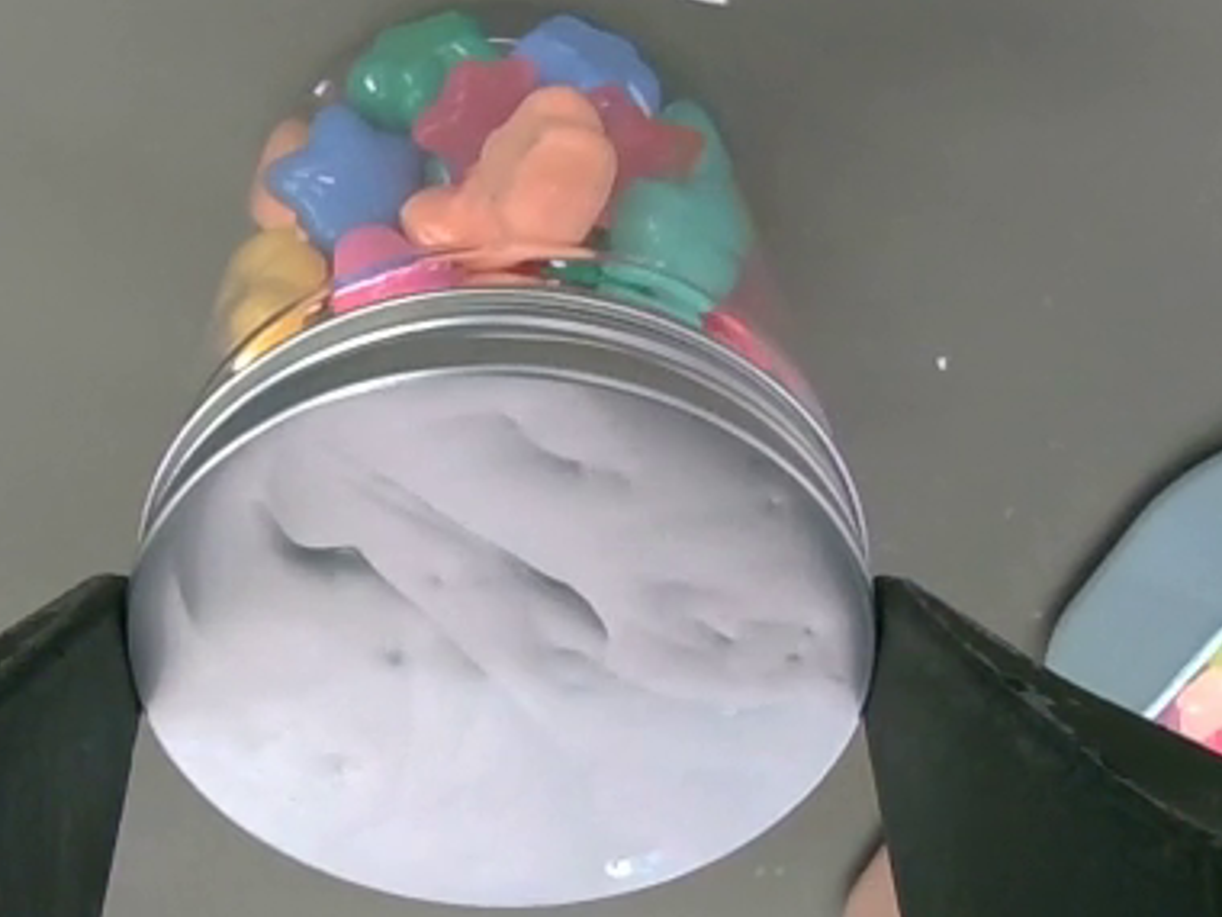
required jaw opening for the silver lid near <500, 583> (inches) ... 3.1
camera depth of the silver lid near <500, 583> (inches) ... 5.2
